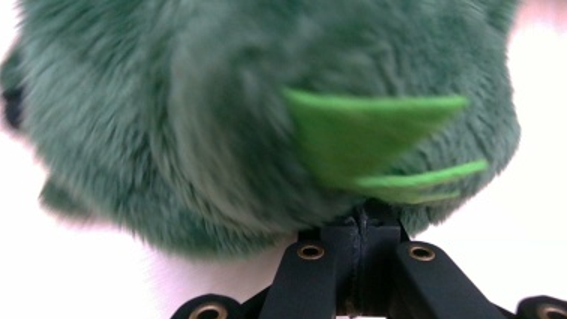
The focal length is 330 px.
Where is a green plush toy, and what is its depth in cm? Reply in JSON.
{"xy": [228, 116], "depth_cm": 6.9}
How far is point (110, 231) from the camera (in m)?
0.11
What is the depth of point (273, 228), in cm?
8.3
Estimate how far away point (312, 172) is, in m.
0.08
